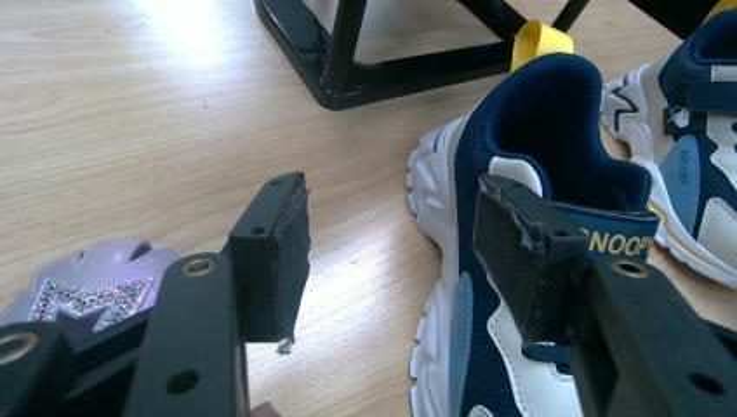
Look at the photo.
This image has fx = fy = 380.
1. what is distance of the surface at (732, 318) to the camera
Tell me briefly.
Approximately 24.8 cm.
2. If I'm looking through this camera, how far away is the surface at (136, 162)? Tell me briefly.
20.5 cm.
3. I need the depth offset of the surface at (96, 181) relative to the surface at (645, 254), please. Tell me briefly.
Approximately 5.6 cm.
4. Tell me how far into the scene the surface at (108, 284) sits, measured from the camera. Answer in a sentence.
I'd estimate 12.9 cm.
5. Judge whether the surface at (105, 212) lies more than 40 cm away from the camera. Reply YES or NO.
NO
